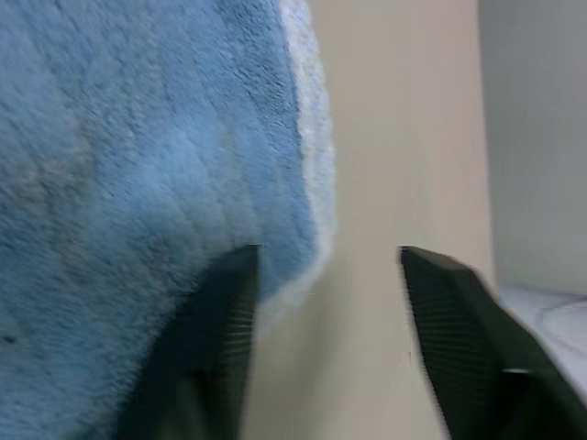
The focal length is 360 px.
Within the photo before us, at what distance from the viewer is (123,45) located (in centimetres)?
6.9

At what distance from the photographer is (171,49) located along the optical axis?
0.078m

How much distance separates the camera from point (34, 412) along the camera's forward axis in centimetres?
6.1

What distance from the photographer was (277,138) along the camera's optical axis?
0.339 feet

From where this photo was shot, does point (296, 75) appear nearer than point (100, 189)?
No

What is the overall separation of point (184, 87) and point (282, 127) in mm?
32

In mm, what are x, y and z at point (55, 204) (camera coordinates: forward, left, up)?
(62, 40, 3)

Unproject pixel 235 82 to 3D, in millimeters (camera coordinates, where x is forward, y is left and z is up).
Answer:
(92, 14, 35)

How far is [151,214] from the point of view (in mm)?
73

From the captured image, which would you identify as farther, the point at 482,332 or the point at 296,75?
the point at 296,75

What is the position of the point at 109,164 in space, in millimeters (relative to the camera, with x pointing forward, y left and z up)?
(69, 34, 11)

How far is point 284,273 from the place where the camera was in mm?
111

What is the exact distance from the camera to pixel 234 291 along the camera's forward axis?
0.072 metres

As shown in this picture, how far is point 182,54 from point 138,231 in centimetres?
4.1

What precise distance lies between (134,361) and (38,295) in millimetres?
22

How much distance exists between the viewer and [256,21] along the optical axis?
0.094 m

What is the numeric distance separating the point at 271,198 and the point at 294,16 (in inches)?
2.07

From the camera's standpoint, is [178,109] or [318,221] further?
[318,221]

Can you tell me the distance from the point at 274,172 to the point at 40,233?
6.0 cm

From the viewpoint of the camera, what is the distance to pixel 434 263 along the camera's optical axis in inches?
3.32
